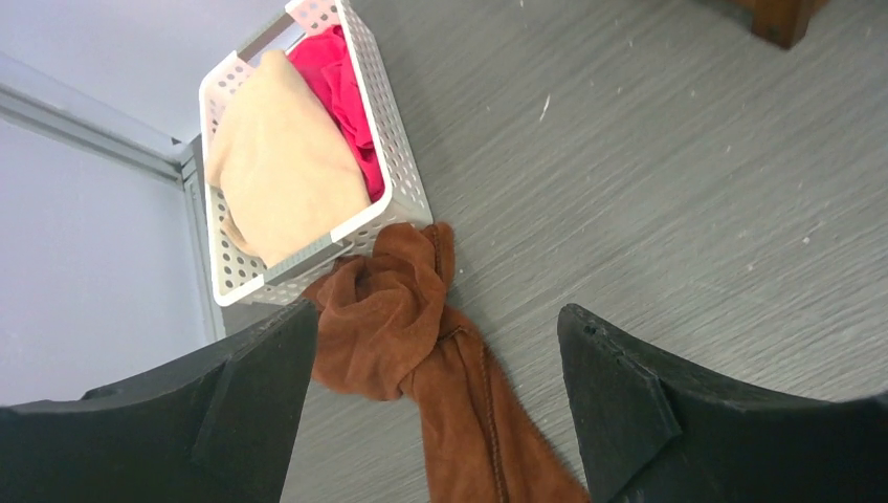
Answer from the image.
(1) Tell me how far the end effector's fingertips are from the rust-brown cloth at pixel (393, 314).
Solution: The rust-brown cloth at pixel (393, 314) is 186 mm away.
